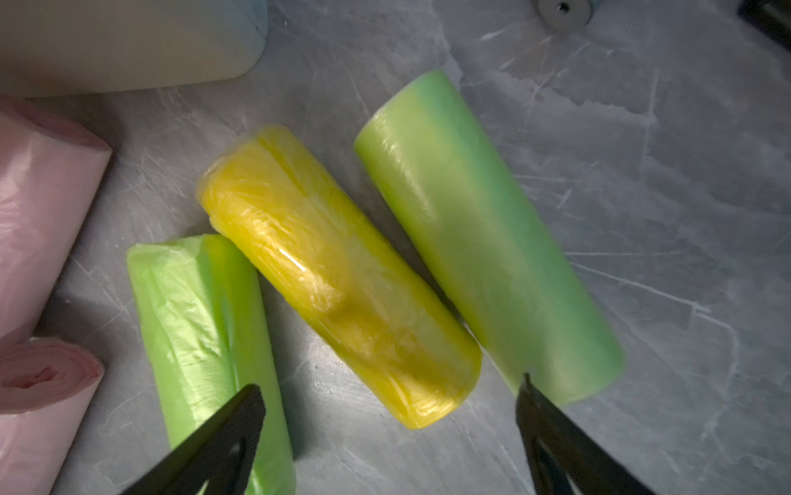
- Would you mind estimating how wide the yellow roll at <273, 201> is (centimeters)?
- 4.6 cm.
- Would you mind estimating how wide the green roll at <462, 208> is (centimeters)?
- 4.7 cm.
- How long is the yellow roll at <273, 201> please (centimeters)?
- 12.8 cm.
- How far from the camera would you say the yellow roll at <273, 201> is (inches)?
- 4.2 in.
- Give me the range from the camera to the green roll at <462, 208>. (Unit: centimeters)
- 10.5 cm.
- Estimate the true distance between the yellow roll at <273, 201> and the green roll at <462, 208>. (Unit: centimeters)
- 7.3 cm.
